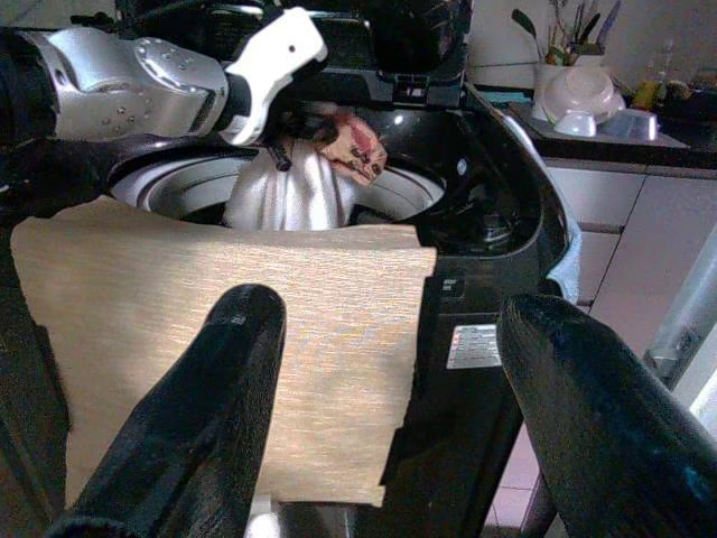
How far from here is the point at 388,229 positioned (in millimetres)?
404

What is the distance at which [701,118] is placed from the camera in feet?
3.346

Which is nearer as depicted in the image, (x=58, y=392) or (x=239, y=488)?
(x=239, y=488)

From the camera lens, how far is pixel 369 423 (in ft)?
1.333

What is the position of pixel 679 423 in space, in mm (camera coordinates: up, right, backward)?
(-21, 43, -60)

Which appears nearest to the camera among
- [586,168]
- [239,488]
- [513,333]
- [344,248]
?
[239,488]

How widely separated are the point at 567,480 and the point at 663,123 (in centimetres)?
115.5

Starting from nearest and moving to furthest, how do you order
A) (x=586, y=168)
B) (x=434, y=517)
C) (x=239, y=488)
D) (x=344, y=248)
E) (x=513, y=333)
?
(x=239, y=488) → (x=513, y=333) → (x=344, y=248) → (x=434, y=517) → (x=586, y=168)

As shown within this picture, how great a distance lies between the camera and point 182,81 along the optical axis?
0.294m

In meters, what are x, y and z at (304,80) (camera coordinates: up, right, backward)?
(0.143, -0.042, -0.356)

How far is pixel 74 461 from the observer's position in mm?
439

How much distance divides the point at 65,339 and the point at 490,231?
36.8cm

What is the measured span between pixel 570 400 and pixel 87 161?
57.8 cm

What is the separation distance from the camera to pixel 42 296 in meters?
0.364

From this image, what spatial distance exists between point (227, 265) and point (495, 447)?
12.19 inches

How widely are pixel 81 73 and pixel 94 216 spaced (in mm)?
152

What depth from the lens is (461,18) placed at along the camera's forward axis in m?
0.586

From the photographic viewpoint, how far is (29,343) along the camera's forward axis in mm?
383

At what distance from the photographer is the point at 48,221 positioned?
360mm

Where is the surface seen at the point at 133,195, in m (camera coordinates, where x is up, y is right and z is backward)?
(0.085, -0.286, -0.577)

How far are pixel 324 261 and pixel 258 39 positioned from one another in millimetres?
173

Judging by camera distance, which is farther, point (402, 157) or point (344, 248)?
point (402, 157)

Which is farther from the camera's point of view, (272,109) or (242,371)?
(272,109)
